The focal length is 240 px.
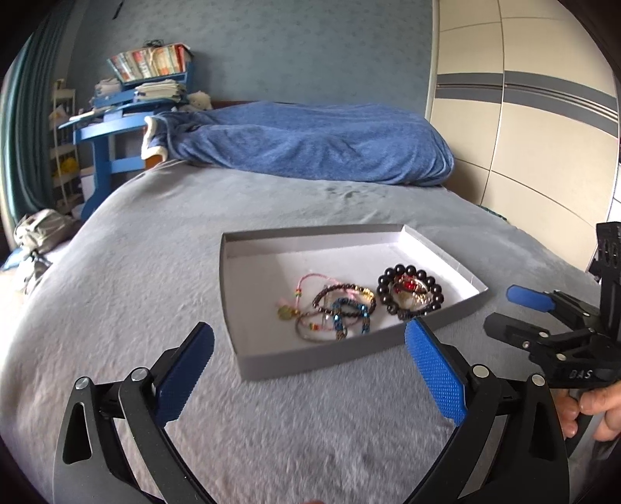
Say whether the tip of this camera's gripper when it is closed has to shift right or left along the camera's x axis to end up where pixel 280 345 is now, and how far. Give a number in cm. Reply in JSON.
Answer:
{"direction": "left", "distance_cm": 2.6}

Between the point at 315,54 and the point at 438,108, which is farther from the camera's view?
the point at 438,108

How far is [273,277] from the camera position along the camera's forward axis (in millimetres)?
278

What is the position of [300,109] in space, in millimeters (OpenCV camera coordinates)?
(-51, -726, 1023)

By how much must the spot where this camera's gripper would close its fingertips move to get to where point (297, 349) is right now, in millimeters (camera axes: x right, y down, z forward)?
(-8, 27, 19)

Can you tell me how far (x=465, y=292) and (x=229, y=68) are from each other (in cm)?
181.4

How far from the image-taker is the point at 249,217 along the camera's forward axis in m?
0.439

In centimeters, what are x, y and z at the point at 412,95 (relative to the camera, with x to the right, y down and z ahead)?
(86.5, -137.0, 155.7)

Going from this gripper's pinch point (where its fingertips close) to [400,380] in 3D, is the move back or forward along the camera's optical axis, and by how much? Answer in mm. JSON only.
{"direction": "forward", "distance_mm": 38}

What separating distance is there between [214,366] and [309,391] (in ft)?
0.251

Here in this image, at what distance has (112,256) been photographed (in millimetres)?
255

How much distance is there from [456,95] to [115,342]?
7.269ft

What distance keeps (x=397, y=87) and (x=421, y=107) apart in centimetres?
30.2

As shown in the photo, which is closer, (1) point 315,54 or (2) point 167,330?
(2) point 167,330

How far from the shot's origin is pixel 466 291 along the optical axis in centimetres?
26.8

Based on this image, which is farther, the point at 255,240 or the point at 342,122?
the point at 342,122

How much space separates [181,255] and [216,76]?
5.310ft

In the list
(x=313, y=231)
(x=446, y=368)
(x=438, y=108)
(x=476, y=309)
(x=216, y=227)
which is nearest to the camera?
(x=446, y=368)

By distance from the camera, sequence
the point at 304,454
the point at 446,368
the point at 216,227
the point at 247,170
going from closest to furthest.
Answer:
the point at 446,368 → the point at 304,454 → the point at 216,227 → the point at 247,170

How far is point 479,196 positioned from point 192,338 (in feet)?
5.829

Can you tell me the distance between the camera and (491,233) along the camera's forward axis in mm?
554

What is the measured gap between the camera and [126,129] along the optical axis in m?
0.919

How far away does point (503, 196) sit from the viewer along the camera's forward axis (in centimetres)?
110.9

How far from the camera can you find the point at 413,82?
1.493 m

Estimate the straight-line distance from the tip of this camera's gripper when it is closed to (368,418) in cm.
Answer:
9.2

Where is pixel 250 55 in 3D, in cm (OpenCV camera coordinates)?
(-41.8, -140.3, 118.6)

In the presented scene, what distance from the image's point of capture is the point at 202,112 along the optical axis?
98.7 centimetres
